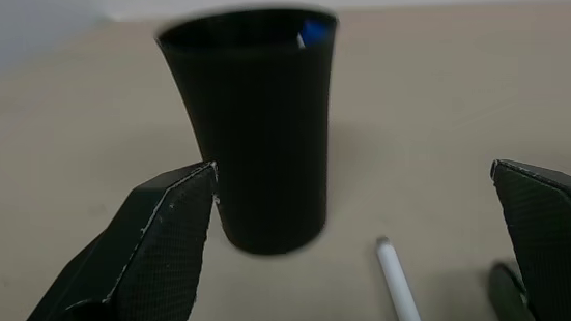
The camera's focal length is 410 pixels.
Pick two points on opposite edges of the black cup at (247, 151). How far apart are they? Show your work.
Physical span ≈ 13.9 cm
Endpoints: (247, 9), (247, 251)
Apparent span = 251 - 9 = 242 px
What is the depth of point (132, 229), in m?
0.065
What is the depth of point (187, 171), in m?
0.092
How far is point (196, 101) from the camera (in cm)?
18.6
